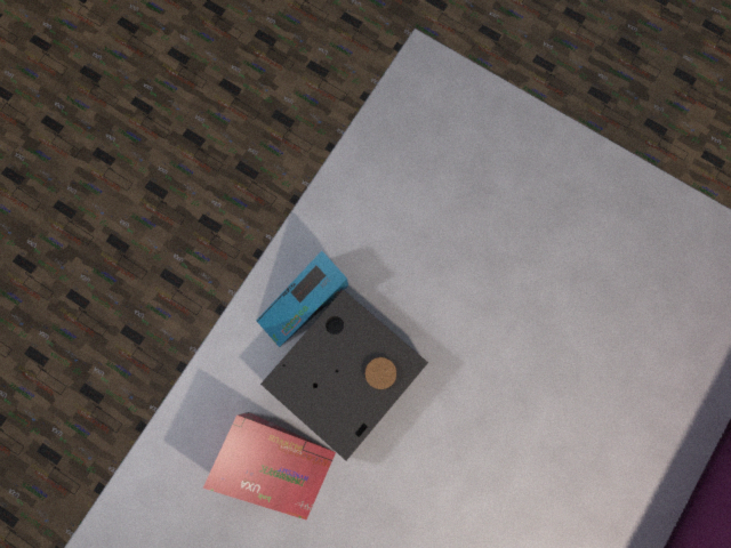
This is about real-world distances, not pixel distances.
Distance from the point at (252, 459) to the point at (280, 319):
20 cm
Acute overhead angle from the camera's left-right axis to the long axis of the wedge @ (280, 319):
42°
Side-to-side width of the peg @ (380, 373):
4 cm
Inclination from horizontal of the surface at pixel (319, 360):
0°
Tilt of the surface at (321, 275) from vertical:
63°
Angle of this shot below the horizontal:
80°
